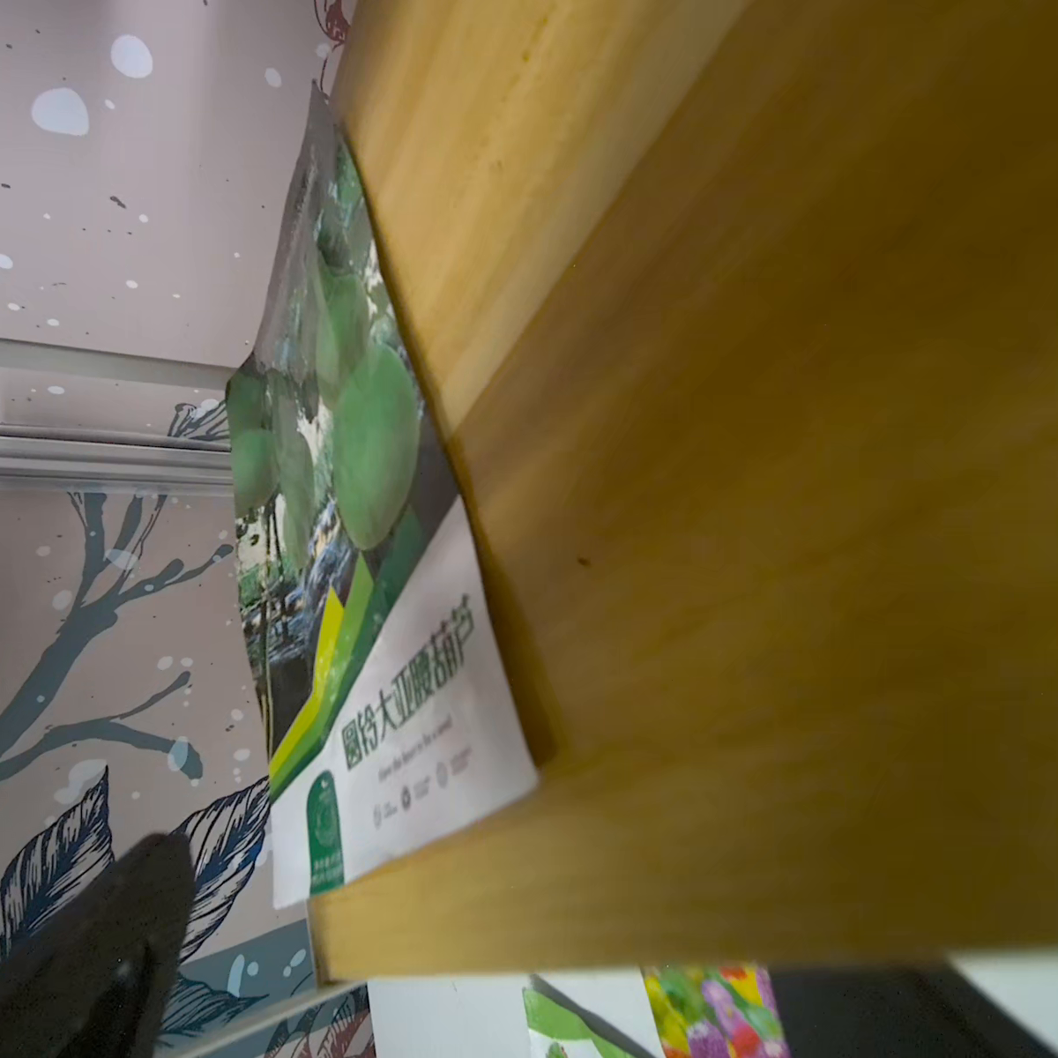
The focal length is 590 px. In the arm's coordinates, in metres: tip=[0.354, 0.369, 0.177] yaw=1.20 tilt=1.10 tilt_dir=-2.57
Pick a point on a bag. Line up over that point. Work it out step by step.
Bag: pixel (349, 567)
Where the gripper would land: (483, 858)
Offset right in the image ≈ -0.053 m
Offset up in the image ≈ 0.045 m
Image right, in the arm's axes = (cos(yaw), sin(yaw)) = (cos(1.20), sin(1.20)) = (0.362, 0.932)
Image up, in the arm's axes = (-sin(yaw), cos(yaw)) = (-0.932, 0.362)
Move = offset right * image right + offset up * image up = -0.053 * (0.362, 0.932) + 0.045 * (-0.932, 0.362) = (-0.061, -0.033) m
Goal = tip + move = (0.354, 0.369) + (-0.061, -0.033) = (0.293, 0.336) m
Length of the move = sqrt((-0.061)^2 + (-0.033)^2) = 0.069 m
Lined up to begin with (within 0.02 m)? 0.069 >= 0.02, so no
